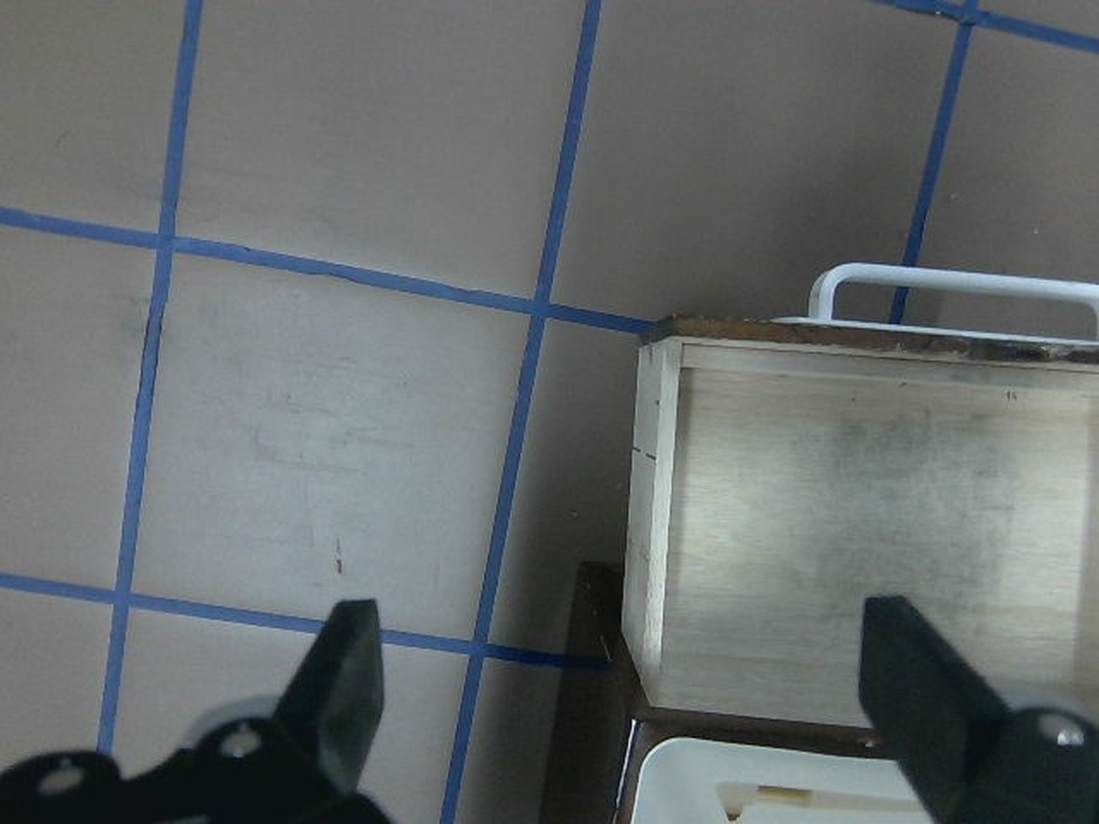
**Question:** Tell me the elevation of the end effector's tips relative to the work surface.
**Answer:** 14.7 in

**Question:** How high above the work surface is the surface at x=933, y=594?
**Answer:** 4.9 in

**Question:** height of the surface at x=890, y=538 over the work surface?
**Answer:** 4.8 in

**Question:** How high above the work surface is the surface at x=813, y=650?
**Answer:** 5.1 in

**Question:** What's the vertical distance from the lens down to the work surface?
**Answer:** 20.7 in

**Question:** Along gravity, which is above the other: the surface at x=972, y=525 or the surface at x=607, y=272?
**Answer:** the surface at x=972, y=525

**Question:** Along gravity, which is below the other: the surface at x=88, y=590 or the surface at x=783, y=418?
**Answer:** the surface at x=88, y=590

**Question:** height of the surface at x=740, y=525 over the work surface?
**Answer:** 4.8 in

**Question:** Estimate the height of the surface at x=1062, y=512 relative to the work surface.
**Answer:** 4.6 in

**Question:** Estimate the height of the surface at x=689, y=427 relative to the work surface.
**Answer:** 4.6 in

